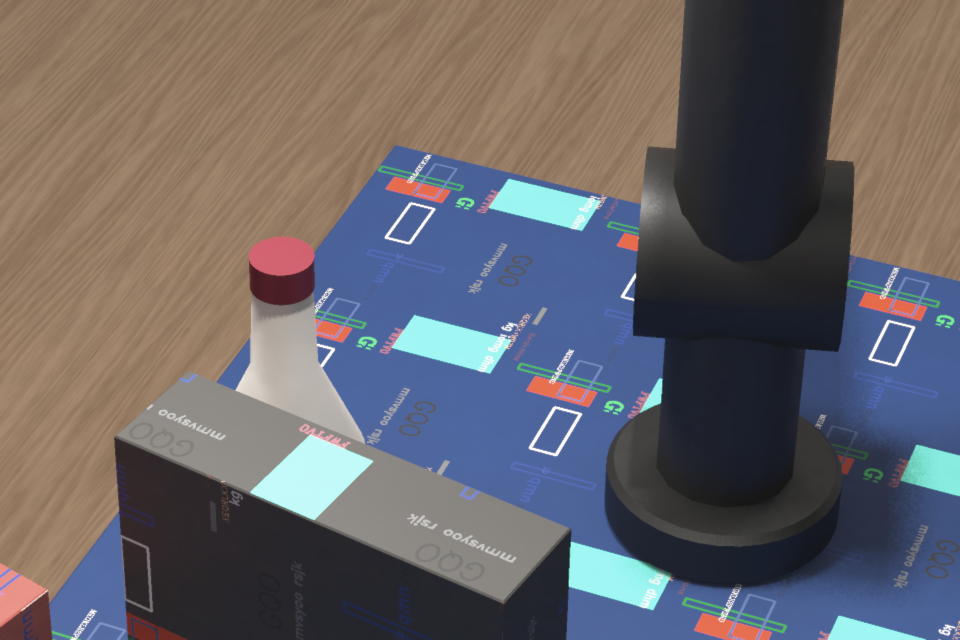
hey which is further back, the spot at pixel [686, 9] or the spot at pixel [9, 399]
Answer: spot at pixel [9, 399]
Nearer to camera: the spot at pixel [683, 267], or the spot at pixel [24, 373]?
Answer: spot at pixel [683, 267]
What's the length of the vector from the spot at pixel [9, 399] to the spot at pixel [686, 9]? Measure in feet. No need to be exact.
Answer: 5
